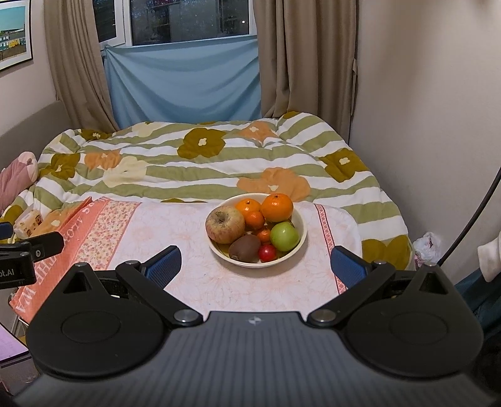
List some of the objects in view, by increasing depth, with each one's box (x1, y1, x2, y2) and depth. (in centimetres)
1. green apple: [270, 221, 300, 252], 39.9 cm
2. small red fruit: [259, 244, 277, 262], 40.6 cm
3. orange tangerine: [261, 193, 293, 223], 41.7 cm
4. orange tangerine: [235, 198, 261, 217], 46.9 cm
5. white bowl: [207, 193, 307, 269], 47.2 cm
6. white plastic bag: [413, 232, 442, 268], 71.8 cm
7. striped floral blanket: [2, 112, 413, 268], 101.7 cm
8. beige curtain: [253, 0, 357, 139], 114.6 cm
9. blue cloth: [105, 36, 261, 128], 148.5 cm

